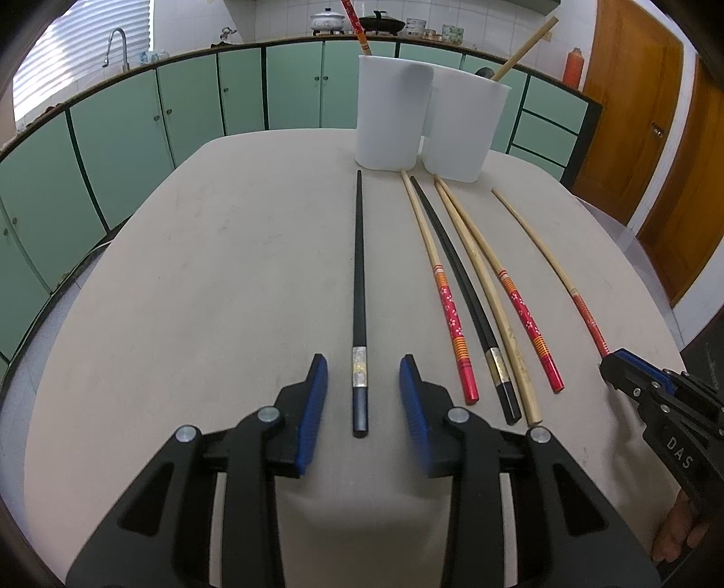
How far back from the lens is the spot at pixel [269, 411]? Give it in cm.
Approximately 7.5 cm

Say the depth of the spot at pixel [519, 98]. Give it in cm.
Approximately 103.0 cm

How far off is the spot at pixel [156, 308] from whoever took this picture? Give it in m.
Approximately 0.138 m

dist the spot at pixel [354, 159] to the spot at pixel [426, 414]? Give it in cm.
Approximately 28.0 cm

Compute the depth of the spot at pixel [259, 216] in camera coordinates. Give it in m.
Approximately 0.202 m

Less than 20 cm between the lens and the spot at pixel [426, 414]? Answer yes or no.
Yes

